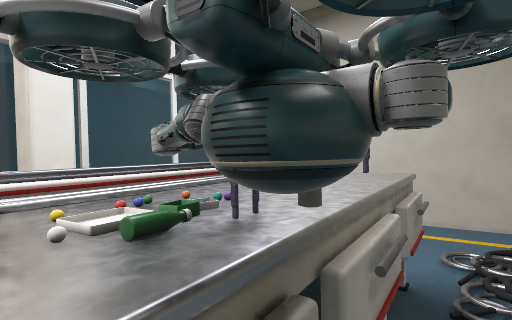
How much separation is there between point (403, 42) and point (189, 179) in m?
1.621

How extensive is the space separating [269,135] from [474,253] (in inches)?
145.26

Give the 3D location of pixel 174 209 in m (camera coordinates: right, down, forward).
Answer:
(-0.229, 0.139, 0.856)

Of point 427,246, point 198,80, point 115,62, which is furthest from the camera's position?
point 427,246

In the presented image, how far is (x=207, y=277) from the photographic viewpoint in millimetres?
463

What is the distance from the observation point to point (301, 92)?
404 mm

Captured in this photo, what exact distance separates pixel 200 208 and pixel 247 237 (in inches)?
14.76

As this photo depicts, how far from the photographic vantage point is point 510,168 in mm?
3800

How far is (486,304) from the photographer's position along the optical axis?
2014mm

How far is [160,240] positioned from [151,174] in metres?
1.134

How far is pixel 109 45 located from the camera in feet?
1.391

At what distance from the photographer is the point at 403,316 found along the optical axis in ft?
6.524

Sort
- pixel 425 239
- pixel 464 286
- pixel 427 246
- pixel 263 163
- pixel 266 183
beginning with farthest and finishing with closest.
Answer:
1. pixel 425 239
2. pixel 427 246
3. pixel 464 286
4. pixel 266 183
5. pixel 263 163

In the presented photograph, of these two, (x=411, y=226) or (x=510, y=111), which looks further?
(x=510, y=111)

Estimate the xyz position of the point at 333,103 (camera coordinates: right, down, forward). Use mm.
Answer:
(104, -76, 407)

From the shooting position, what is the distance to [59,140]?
2701 millimetres

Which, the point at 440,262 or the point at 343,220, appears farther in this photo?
the point at 440,262

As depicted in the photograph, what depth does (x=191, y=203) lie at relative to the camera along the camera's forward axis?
89.9 centimetres

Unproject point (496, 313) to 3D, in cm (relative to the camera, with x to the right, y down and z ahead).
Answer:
(155.4, 99.2, 196.8)

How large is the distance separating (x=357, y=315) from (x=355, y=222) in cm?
34.5

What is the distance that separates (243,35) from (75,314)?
386mm

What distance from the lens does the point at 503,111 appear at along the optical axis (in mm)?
3821

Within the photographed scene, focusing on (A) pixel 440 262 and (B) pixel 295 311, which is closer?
(B) pixel 295 311
